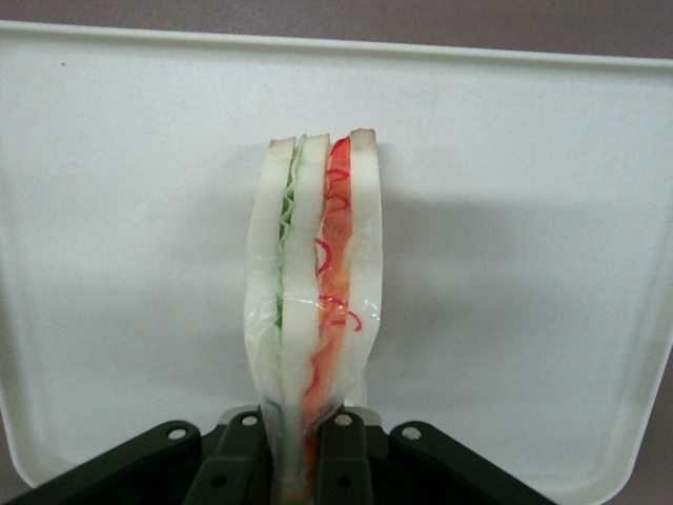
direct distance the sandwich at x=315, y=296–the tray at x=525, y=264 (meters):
0.142
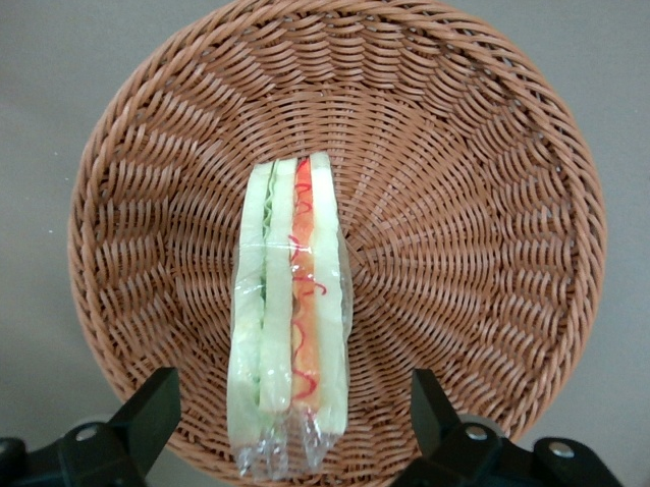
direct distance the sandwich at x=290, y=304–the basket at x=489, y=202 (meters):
0.151
